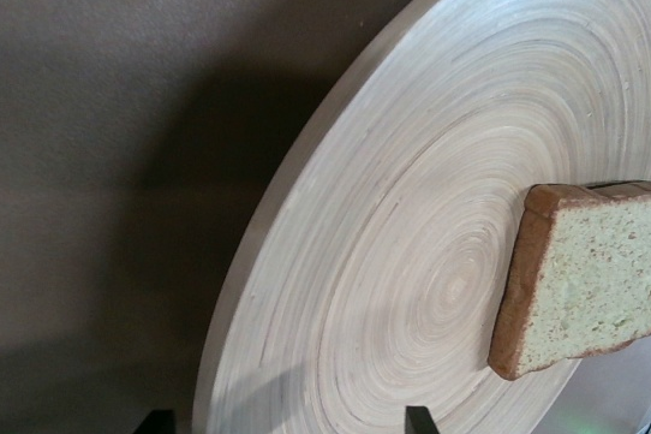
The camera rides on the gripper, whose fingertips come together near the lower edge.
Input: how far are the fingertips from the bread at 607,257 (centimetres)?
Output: ~20 centimetres
